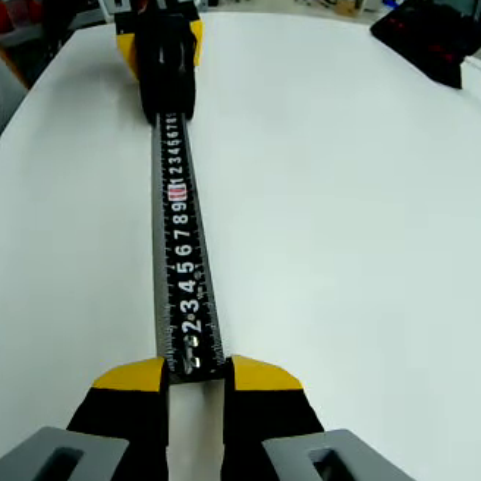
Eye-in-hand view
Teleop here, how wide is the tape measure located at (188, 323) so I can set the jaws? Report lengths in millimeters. About 25mm, judging by the image.
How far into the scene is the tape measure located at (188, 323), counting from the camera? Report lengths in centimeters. Depth: 12.7cm.
